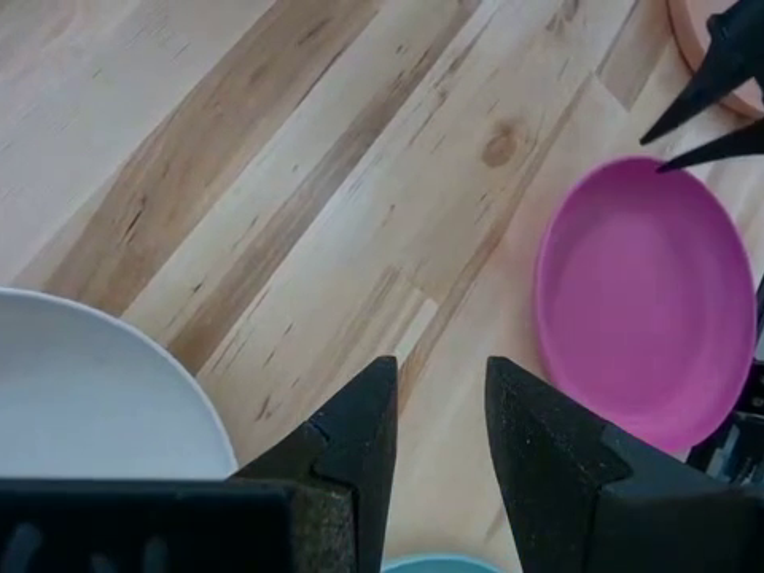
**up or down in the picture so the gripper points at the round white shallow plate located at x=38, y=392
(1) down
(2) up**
(1) down

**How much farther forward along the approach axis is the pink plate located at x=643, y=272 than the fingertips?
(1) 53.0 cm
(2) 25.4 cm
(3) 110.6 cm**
(2) 25.4 cm

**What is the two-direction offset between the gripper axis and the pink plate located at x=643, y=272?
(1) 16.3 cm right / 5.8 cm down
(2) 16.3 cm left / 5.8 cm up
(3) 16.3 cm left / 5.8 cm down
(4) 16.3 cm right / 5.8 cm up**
(1) 16.3 cm right / 5.8 cm down

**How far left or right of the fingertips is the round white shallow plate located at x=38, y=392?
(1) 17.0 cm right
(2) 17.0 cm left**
(2) 17.0 cm left

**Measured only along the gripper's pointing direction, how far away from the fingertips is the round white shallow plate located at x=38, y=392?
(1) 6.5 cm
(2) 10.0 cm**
(2) 10.0 cm

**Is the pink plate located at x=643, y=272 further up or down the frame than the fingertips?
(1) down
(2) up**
(2) up

